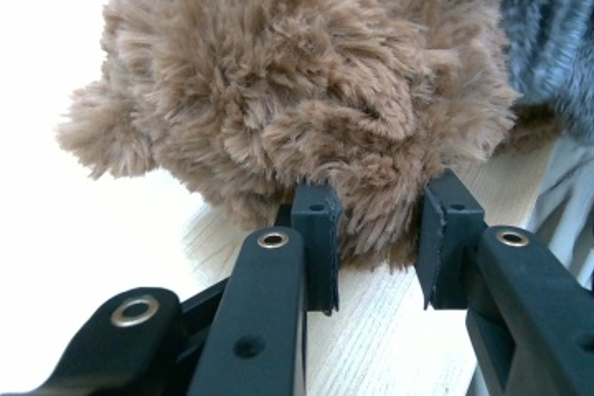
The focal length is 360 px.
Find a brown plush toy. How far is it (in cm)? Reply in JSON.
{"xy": [261, 94], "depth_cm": 9.5}
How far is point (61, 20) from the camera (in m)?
0.252
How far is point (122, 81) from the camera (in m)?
0.106
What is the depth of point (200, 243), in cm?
17.8
